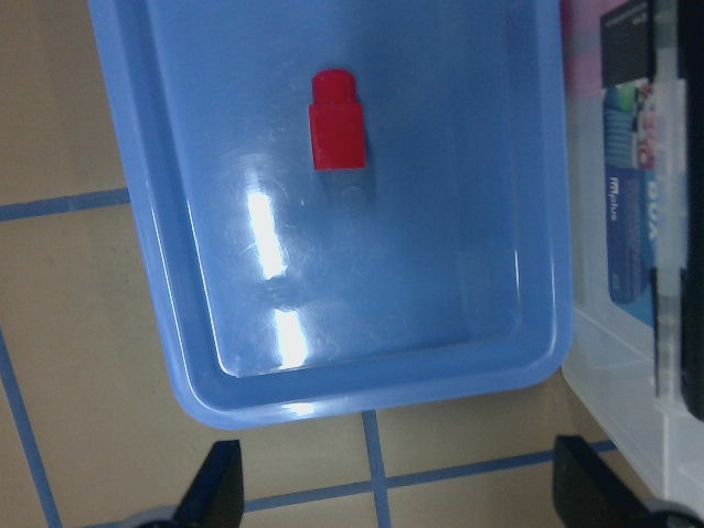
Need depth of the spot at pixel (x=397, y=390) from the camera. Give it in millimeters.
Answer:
Around 341 millimeters
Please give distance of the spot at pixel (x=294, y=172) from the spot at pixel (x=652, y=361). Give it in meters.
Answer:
Around 0.224 meters
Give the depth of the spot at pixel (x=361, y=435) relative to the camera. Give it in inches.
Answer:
Around 14.7 inches
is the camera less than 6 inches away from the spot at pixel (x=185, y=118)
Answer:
No
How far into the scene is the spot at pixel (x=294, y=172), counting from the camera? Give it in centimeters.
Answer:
Around 32.9 centimeters
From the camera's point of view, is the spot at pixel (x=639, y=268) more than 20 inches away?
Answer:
No
